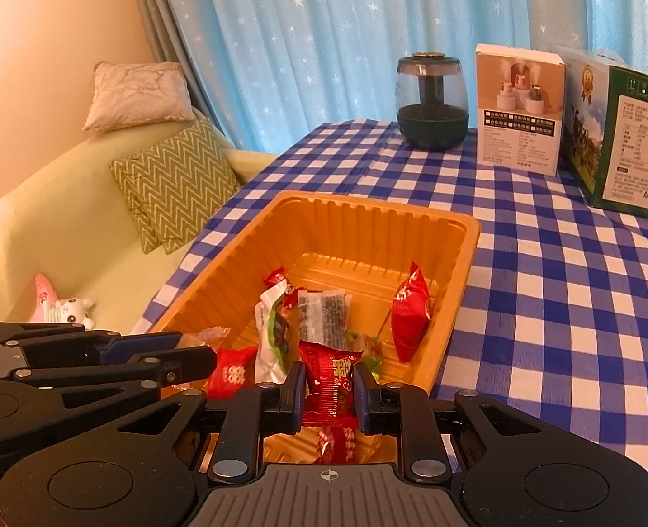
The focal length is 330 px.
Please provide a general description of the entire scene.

A black robotic gripper is positioned over an orange plastic basket holding several wrapped snacks, many of them in red packaging. The basket rests on a table with a blue and white checked cloth, which also holds a dark-lidded transparent container and two boxes. In the background, there are a pale sofa with cushions and light blue curtains.

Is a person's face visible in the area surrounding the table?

No.

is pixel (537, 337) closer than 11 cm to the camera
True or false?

False.

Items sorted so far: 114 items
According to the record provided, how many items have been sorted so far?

114 items.

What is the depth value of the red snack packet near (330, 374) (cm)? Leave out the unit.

13.6

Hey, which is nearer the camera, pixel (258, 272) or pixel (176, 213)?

pixel (258, 272)

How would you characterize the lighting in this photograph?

Bright and fairly even.

